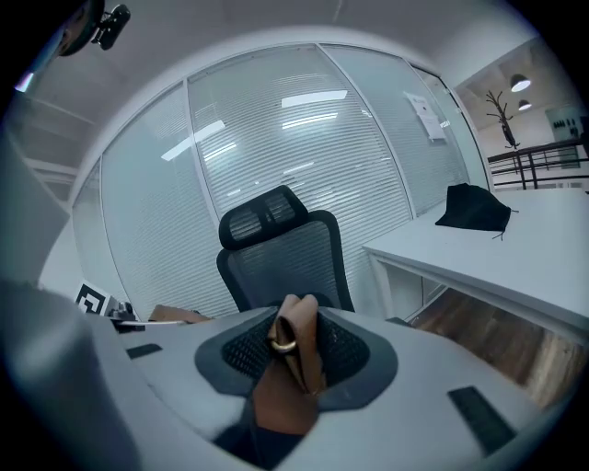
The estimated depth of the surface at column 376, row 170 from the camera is 0.711 m.
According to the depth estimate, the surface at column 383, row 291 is 0.686 m from the camera.
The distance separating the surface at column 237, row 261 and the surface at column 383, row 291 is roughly 0.780 m.
